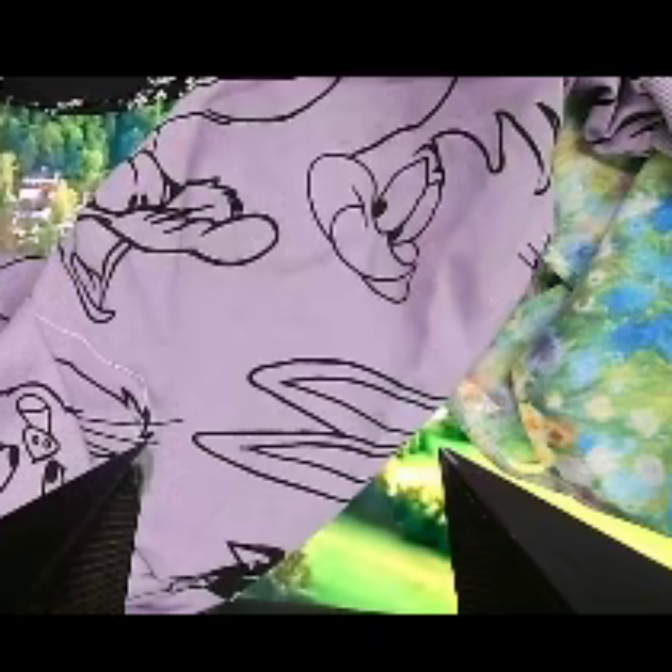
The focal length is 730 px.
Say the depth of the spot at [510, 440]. 34.0 cm
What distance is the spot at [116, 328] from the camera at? 33.8 cm
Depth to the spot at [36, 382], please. 34.0 cm
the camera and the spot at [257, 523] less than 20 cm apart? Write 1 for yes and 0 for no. 0
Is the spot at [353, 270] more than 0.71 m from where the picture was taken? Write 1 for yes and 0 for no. 0
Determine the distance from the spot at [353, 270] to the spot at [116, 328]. 11.3 cm
